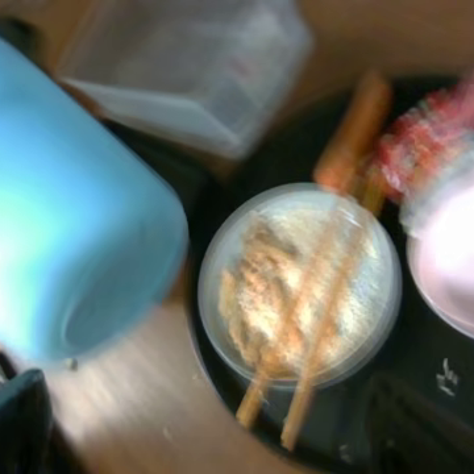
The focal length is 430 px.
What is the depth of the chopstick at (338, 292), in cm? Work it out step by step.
Real span ≈ 25.2 cm
Edges: (285, 446), (379, 177)
Span in pixels = √((379 − 285)² + (446 − 177)²) = 285 px
Distance from the camera = focal length × real span / span in pixels = 430 × 25.2 / 285 = 38.0 cm
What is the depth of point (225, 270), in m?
0.449
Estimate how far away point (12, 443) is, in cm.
7.9
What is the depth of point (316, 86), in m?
0.493
